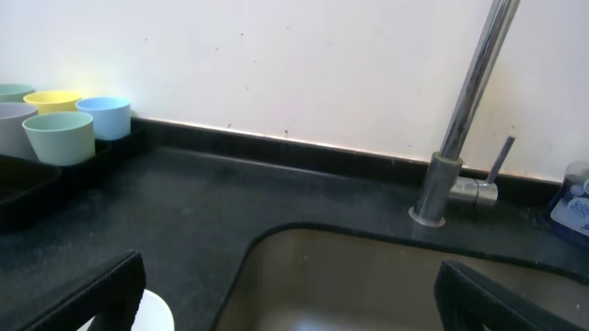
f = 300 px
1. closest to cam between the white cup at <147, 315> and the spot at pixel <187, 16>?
The white cup at <147, 315>.
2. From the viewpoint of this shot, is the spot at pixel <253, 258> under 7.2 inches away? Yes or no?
No.
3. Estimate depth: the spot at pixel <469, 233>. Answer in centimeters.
40.0 centimeters.
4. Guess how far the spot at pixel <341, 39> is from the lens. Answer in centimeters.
44.2 centimeters.
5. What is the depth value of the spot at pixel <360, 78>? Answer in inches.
18.2 inches.
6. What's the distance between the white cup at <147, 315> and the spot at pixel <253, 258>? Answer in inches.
4.5 inches.
